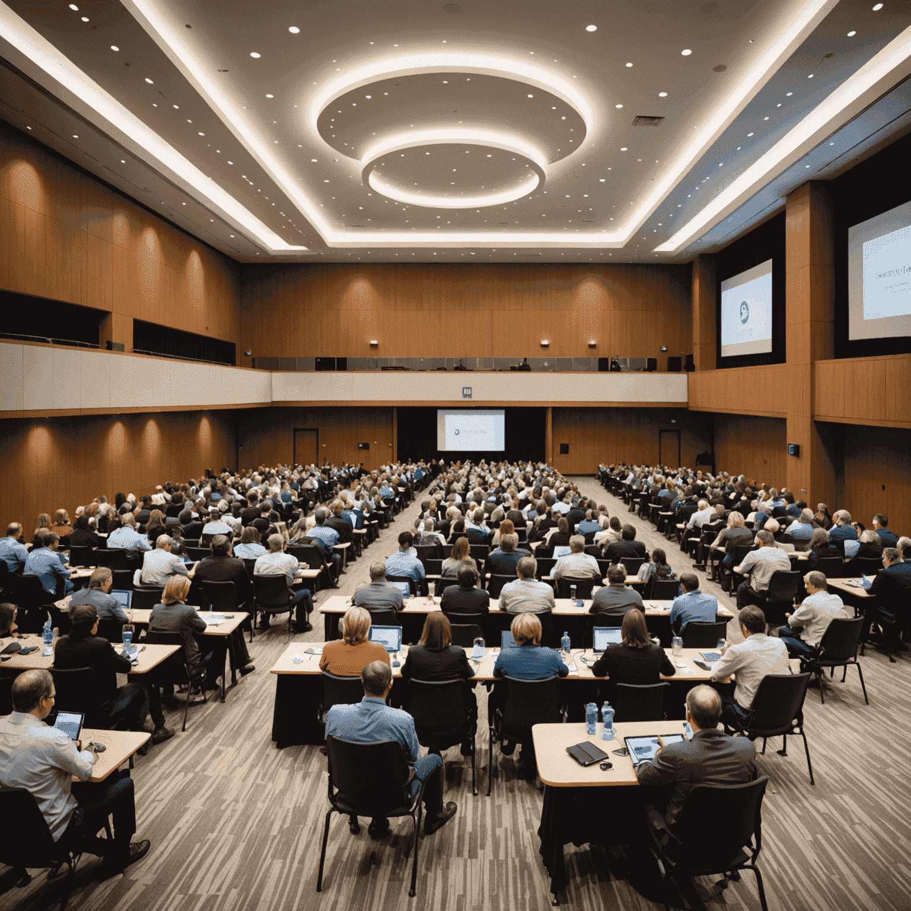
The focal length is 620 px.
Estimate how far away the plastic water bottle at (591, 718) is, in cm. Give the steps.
Edges: (591, 701), (591, 735)
Real span ≈ 21.1 cm
Span in the image = 735 - 701 = 34 px
Distance = focal length * real span / span in the image = 620 * 21.1 / 34 = 384.8 cm
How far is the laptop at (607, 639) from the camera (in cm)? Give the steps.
Edges: (593, 639), (622, 639)
Real span ≈ 23.6 cm
Span in the image = 622 - 593 = 29 px
Distance = focal length * real span / span in the image = 620 * 23.6 / 29 = 504.6 cm
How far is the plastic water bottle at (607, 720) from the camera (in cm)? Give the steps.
Edges: (607, 701), (607, 740)
Real span ≈ 24.0 cm
Span in the image = 740 - 701 = 39 px
Distance = focal length * real span / span in the image = 620 * 24.0 / 39 = 381.5 cm
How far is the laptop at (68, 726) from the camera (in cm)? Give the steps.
Edges: (72, 712), (72, 741)
Real span ≈ 16.8 cm
Span in the image = 741 - 712 = 29 px
Distance = focal length * real span / span in the image = 620 * 16.8 / 29 = 359.2 cm
